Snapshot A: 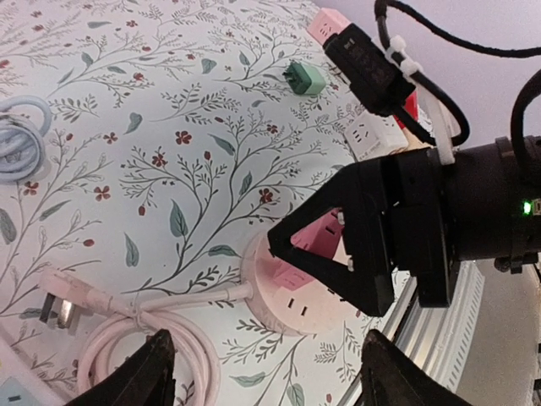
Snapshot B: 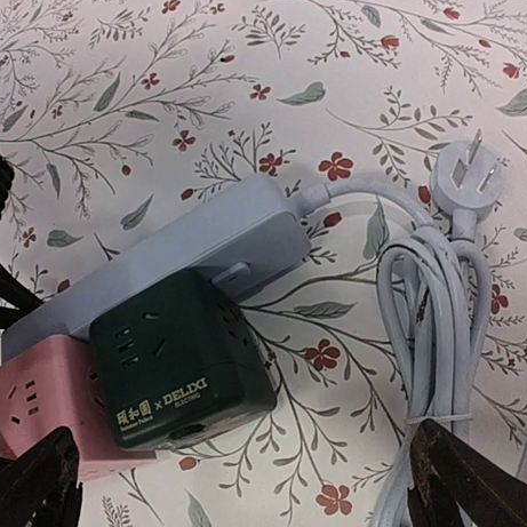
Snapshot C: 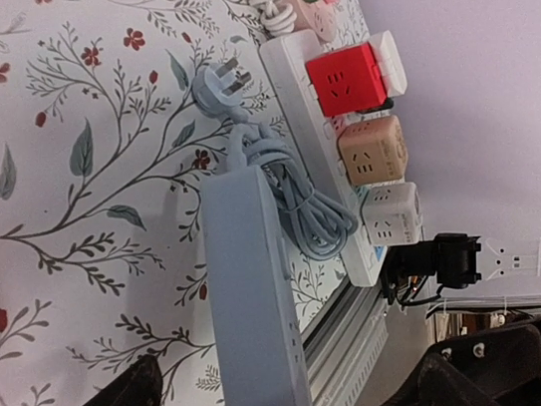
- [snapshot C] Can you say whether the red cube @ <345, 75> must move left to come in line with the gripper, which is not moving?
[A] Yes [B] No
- A
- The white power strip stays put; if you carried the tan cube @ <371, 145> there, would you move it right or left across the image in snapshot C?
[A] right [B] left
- B
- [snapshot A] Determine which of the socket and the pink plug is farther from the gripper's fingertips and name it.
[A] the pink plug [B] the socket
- B
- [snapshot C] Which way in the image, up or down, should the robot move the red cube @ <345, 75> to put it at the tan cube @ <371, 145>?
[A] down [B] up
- A
